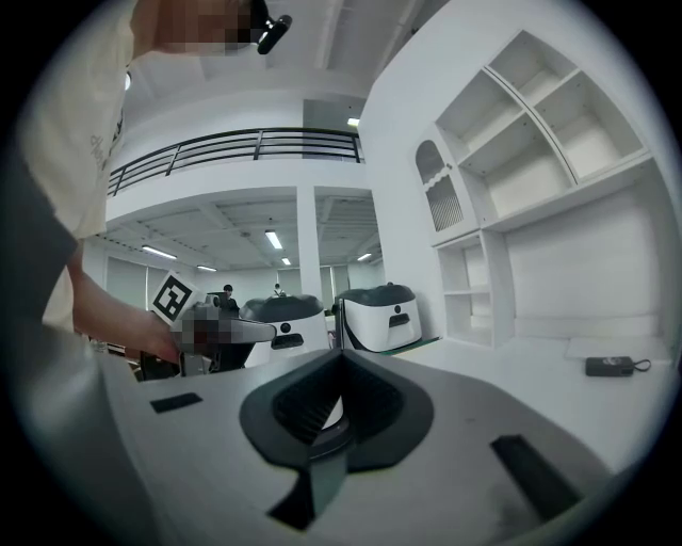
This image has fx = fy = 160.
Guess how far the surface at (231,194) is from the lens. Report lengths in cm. 170.5 centimeters.
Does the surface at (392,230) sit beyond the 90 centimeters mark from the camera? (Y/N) Y.
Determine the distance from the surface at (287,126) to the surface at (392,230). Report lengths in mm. 2807 millimeters.
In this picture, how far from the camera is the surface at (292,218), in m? 3.147 meters.
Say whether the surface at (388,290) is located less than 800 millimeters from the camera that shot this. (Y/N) N.
